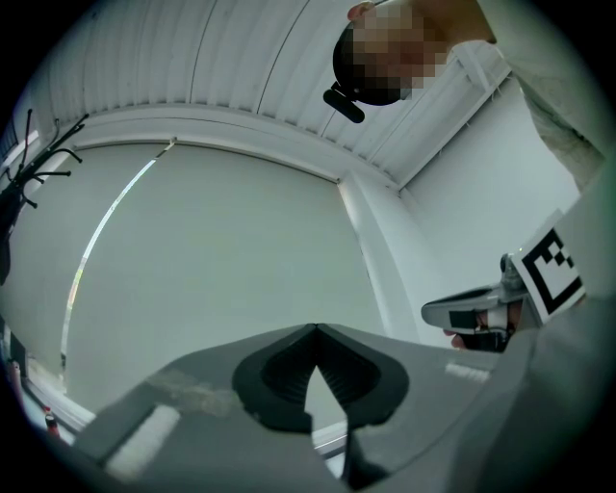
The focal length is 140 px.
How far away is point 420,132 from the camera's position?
3.738 ft

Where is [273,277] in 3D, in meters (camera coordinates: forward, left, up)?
(0.680, 0.176, -0.137)

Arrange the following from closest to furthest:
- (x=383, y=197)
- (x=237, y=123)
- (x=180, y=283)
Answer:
(x=180, y=283)
(x=237, y=123)
(x=383, y=197)

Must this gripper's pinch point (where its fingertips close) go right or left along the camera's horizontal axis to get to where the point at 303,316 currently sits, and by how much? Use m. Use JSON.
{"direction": "left", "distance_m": 0.039}

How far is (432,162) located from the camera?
4.462 feet

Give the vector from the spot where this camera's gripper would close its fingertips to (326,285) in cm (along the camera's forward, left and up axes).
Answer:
(67.5, -8.3, -14.6)

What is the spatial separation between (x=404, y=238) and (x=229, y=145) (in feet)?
5.657

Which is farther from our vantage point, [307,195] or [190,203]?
[307,195]

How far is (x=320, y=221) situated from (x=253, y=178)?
1.974ft

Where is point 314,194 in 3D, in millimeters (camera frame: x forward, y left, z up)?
(1200, -34, 479)

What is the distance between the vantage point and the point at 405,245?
1.038 m

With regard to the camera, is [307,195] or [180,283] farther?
[307,195]

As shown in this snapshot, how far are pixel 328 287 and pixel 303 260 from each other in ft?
0.671

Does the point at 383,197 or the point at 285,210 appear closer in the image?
the point at 285,210

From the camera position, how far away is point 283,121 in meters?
1.097

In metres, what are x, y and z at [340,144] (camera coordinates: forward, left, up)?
(1.353, -0.324, 1.134)

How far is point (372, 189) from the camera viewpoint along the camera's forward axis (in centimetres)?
133.9

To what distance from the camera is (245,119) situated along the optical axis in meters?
0.932

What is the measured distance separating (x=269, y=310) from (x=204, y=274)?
327mm

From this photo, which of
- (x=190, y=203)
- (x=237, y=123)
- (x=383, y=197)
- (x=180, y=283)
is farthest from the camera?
(x=383, y=197)

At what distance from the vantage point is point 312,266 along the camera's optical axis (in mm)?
810

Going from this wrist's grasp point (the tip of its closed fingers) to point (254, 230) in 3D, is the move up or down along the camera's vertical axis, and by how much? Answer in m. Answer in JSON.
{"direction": "up", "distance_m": 0.158}

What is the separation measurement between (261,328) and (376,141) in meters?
1.947

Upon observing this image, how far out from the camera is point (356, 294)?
839mm

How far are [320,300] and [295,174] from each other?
111.6 cm

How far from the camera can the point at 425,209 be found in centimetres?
145.8

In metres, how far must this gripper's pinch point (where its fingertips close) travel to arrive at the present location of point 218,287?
0.601
